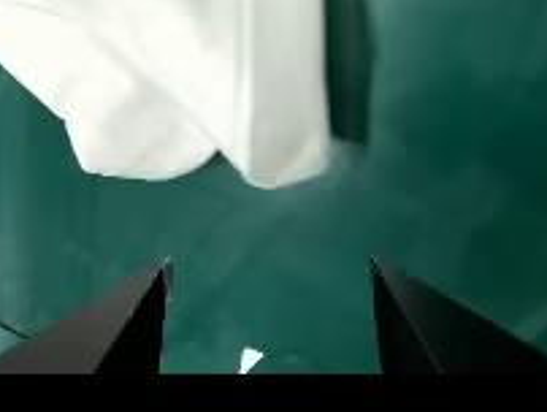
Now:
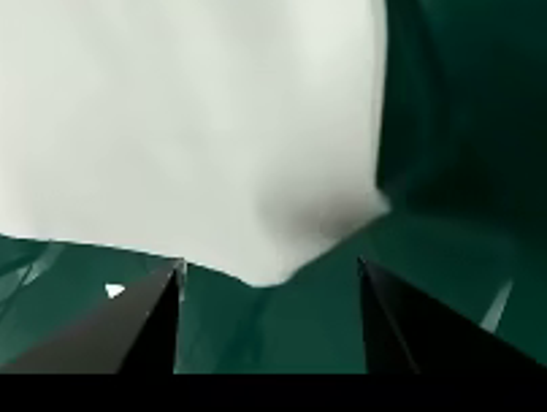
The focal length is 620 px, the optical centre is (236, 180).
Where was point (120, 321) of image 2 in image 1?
on the gripper
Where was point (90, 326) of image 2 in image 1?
on the gripper
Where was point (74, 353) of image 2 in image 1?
on the gripper
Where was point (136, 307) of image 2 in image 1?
on the gripper
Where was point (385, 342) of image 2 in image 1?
on the gripper
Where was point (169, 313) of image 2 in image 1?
on the gripper
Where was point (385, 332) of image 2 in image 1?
on the gripper
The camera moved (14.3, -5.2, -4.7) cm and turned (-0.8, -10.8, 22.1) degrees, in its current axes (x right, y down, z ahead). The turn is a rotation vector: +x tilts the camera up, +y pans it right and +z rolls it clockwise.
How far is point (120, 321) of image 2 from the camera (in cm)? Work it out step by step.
Same point in image 1: it moves with the camera, so can't triangulate
Depth by eye ≈ 12.6 cm
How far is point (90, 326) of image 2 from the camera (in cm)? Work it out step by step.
Same point in image 1: it moves with the camera, so can't triangulate
Depth by eye ≈ 12.4 cm
